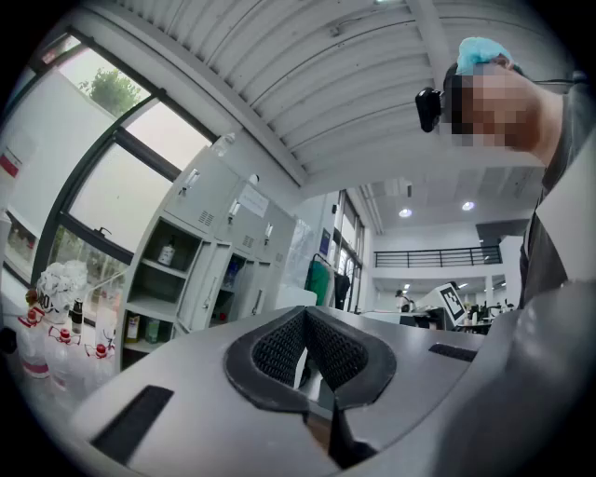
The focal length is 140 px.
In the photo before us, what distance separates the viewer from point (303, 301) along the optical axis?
1176 mm

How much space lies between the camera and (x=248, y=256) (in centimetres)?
85.1

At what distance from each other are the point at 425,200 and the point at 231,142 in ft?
17.960

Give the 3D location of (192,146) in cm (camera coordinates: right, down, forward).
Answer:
(-119.3, -97.7, 111.7)

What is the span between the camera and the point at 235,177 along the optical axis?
31.27 inches

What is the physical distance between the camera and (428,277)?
432.1 centimetres

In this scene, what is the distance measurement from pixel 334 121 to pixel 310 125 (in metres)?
0.275

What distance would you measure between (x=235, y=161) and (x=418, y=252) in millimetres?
6645

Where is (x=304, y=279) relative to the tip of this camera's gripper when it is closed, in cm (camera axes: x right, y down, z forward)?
(-0.5, 38.9, 132.9)

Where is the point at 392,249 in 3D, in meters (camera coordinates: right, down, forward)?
(3.832, 0.494, 5.501)

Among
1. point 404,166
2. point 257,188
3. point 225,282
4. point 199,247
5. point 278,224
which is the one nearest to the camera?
point 199,247

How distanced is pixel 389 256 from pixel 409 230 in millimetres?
1458

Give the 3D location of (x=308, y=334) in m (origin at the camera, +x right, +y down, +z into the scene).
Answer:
(0.004, 0.074, 0.095)

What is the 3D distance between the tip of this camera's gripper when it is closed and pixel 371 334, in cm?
5.5

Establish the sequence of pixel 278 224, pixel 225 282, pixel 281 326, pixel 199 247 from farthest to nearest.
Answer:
pixel 278 224 → pixel 225 282 → pixel 199 247 → pixel 281 326

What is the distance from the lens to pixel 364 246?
5541mm

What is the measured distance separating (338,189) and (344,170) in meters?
0.268

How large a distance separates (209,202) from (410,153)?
6.289ft

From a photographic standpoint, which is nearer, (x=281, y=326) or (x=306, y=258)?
(x=281, y=326)

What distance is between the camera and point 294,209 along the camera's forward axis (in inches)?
75.77

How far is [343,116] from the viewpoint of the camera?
1172 millimetres

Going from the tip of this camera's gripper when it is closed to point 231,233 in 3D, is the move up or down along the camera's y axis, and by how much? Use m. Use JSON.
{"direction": "up", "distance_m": 0.079}

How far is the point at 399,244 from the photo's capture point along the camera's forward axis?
5.393 m

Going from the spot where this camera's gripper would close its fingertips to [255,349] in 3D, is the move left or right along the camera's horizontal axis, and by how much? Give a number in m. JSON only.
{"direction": "left", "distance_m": 0.031}

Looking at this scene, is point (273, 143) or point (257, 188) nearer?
point (257, 188)

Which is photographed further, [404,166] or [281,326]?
[404,166]

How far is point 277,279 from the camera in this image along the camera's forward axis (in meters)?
1.029
